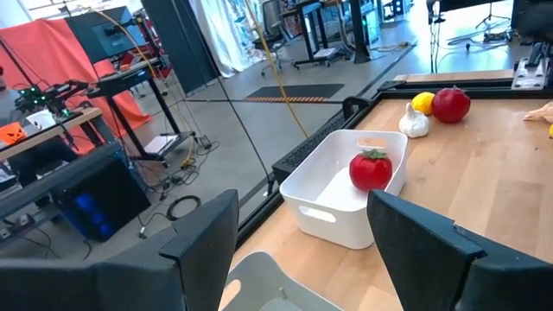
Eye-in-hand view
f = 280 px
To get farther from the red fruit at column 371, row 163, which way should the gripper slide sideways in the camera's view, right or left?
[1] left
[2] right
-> [1] left
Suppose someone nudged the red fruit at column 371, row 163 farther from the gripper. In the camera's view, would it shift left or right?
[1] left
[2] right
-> [2] right
